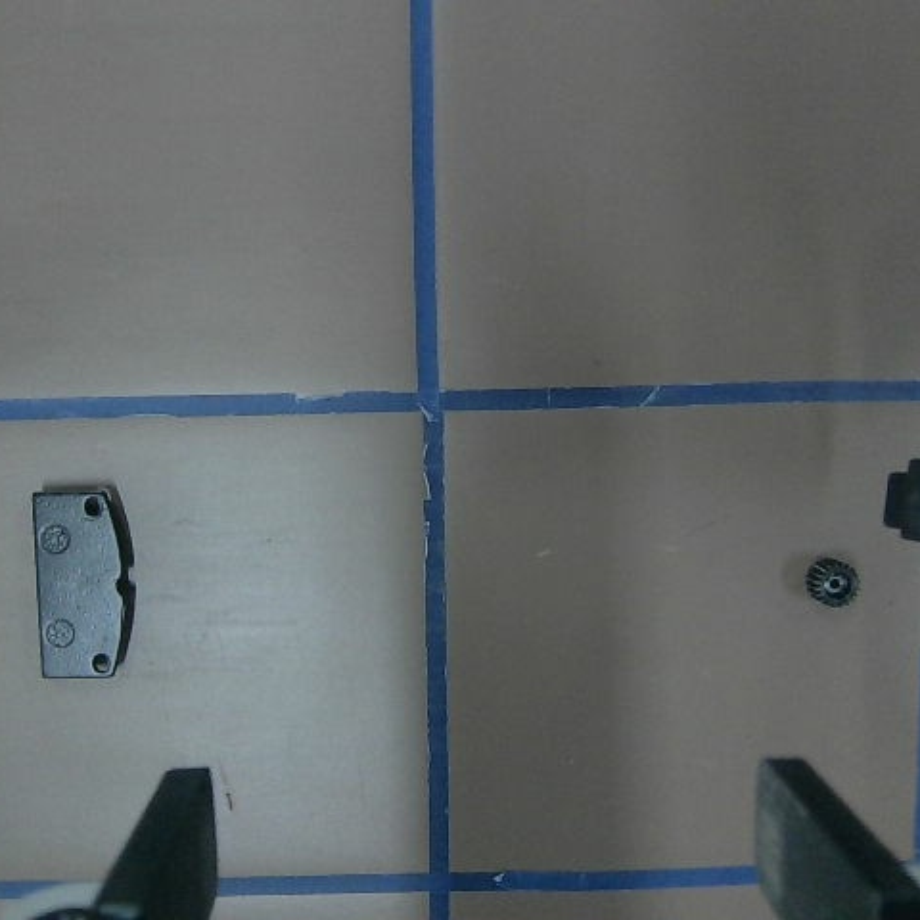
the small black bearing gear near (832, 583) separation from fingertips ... 0.322m
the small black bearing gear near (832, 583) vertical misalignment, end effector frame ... down 0.028m
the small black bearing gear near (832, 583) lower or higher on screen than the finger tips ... higher
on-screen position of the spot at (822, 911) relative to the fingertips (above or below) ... below
